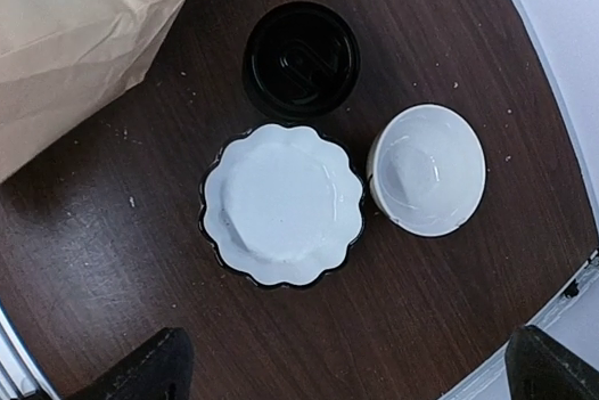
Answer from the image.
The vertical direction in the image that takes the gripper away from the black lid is down.
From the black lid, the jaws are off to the right as seen in the photo.
